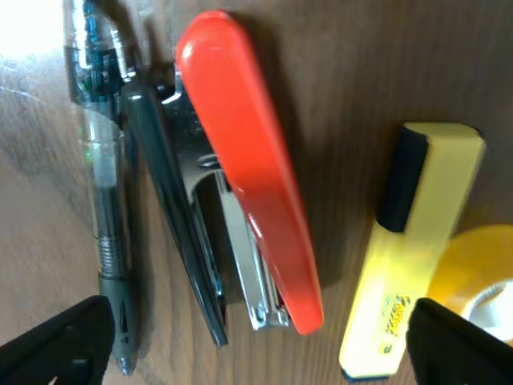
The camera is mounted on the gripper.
Gripper pointing at the yellow tape roll @ (x=503, y=282) with under 0.051 m of offset from its axis? (yes/no)
No.

gripper pushed 0.058 m where it points... still short of the yellow tape roll @ (x=503, y=282)? (yes/no)
No.

